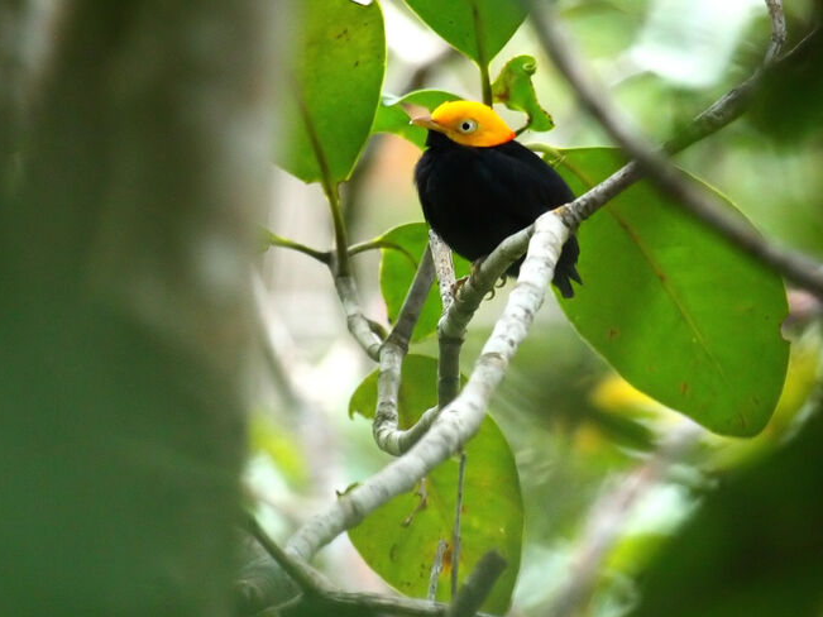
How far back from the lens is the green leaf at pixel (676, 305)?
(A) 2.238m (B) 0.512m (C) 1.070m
(B) 0.512m
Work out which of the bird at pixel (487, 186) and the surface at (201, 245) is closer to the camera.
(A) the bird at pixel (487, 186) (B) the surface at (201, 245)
(B) the surface at (201, 245)
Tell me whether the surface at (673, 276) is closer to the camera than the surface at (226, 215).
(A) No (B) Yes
(A) No
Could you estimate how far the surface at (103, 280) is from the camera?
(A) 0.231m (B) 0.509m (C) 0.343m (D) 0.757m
(C) 0.343m
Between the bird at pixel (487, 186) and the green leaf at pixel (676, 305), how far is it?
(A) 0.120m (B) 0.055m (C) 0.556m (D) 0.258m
(A) 0.120m
